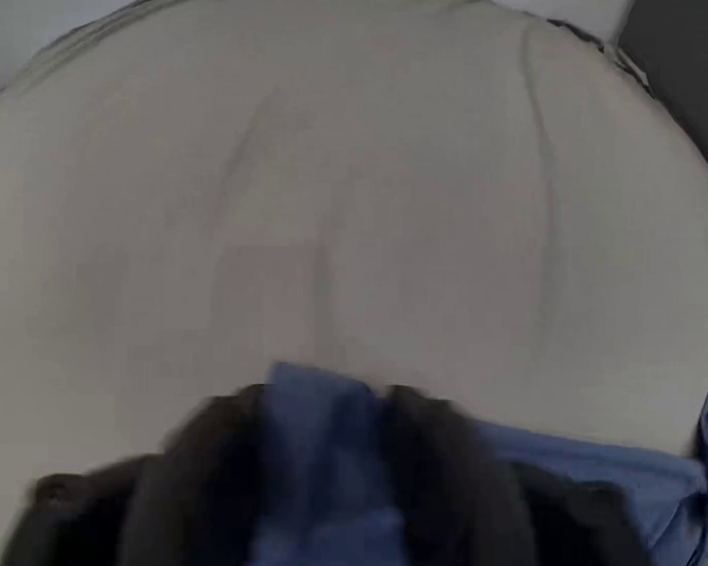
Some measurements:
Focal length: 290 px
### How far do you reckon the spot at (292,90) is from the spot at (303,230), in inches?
4.9

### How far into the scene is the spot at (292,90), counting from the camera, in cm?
17.9

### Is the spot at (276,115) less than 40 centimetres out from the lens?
Yes

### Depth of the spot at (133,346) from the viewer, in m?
0.104

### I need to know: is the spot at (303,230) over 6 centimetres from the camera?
Yes

